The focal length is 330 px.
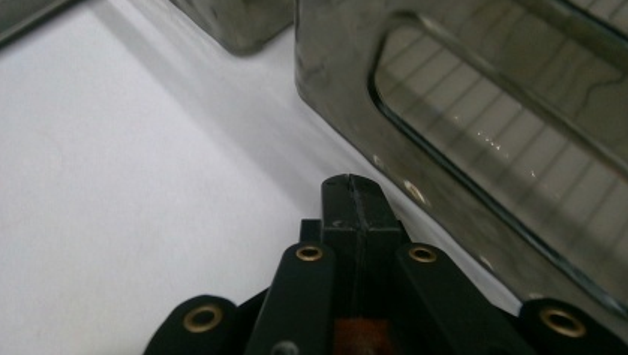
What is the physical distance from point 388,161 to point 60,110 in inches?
4.94

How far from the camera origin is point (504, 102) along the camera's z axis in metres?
0.129

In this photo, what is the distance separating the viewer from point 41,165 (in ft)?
0.380

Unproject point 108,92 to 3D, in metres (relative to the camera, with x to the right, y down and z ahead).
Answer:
(-0.081, -0.034, 0.128)

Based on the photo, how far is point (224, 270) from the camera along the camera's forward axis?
10.4 cm

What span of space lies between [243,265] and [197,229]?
2.0 cm

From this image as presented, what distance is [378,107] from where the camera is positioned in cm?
9.0

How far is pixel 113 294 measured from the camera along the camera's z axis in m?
0.100

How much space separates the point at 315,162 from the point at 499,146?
0.228ft

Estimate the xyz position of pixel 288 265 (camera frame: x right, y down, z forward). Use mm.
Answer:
(-5, 17, 64)

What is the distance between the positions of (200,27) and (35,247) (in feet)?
0.342

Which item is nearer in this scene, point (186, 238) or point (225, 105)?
point (186, 238)

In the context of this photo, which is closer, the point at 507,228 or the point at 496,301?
the point at 507,228

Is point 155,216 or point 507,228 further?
point 155,216

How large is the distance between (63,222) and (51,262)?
1.3cm

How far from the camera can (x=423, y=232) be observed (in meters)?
0.111

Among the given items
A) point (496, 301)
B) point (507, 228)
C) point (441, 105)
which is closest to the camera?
point (507, 228)

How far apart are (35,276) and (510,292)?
15.1cm

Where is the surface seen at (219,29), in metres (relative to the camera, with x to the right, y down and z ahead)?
(-0.037, -0.059, 0.129)

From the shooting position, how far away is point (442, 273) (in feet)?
0.207

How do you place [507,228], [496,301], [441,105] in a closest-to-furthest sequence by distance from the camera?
[507,228] → [496,301] → [441,105]

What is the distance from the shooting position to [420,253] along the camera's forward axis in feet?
0.232

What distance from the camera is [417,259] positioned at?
0.220 feet
